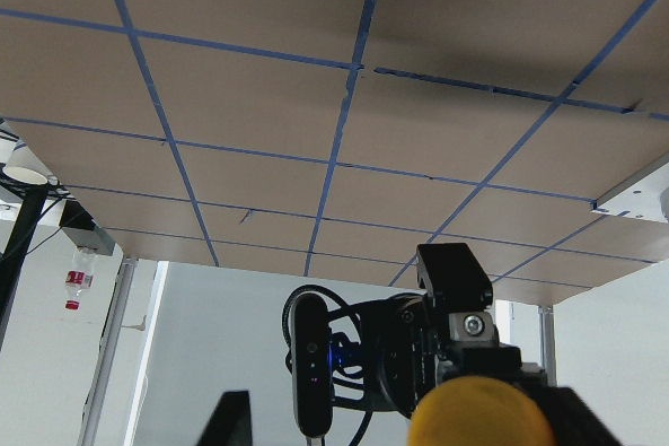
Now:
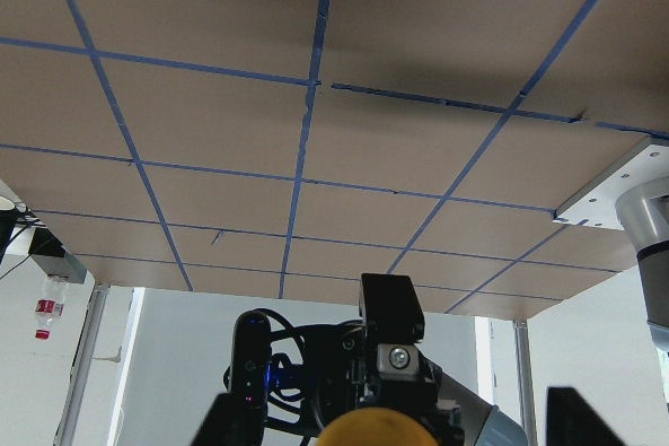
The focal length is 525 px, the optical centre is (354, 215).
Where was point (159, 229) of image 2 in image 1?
[189, 207]
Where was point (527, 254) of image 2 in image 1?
[560, 242]
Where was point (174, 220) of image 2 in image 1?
[204, 199]
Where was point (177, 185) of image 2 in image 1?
[210, 165]
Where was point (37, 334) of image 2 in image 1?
[67, 305]
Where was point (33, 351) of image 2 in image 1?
[64, 320]
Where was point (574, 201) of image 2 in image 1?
[617, 192]
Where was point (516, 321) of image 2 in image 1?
[541, 306]
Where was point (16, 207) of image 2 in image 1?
[48, 181]
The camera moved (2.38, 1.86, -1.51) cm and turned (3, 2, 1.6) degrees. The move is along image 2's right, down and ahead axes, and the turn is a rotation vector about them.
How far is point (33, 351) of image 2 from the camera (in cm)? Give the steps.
Same point in image 1: (64, 320)
Lens distortion: small
With the camera's turn undone = (64, 320) rotated by (-3, -2, -1.6) degrees = (39, 360)
Parallax in y = 360 - 351 = 9 px, too small to triangulate
Depth by eye ≈ 235.7 cm
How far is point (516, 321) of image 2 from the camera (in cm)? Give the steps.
Same point in image 1: (541, 306)
Lens distortion: small
With the camera's turn undone = (541, 306) rotated by (-3, -2, -1.6) degrees = (525, 328)
Parallax in x = 525 - 516 = 9 px, too small to triangulate
Depth by eye ≈ 157.1 cm
